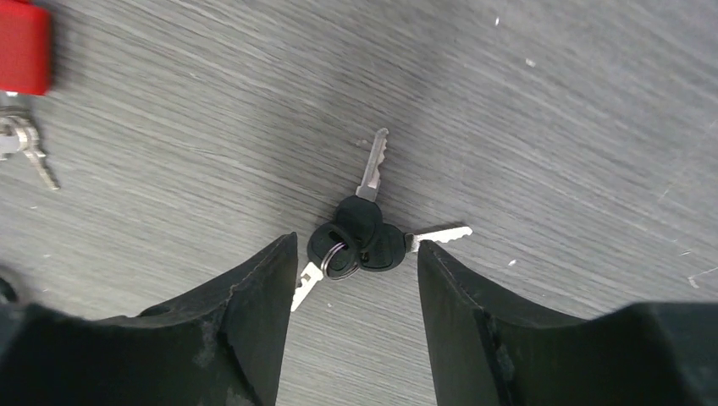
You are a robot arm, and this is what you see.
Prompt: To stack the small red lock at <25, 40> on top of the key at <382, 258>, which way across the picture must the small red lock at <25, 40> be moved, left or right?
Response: Right.

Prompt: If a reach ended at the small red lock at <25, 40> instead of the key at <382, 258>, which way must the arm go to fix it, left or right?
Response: Right.

